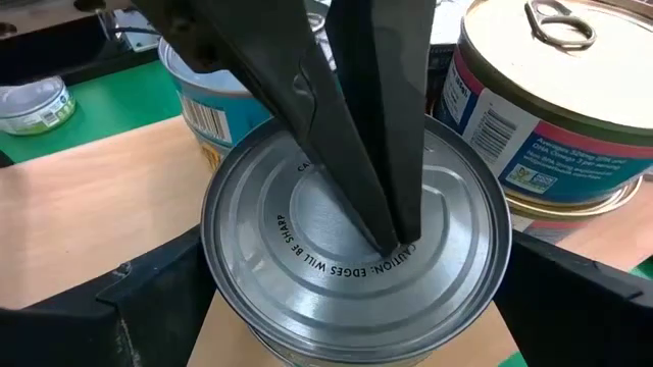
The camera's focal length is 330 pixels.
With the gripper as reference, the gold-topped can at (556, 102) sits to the right.
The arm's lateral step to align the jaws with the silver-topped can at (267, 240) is 0.025 metres to the left.
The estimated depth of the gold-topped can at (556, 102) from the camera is 0.090 metres.
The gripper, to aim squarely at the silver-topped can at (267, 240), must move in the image up.
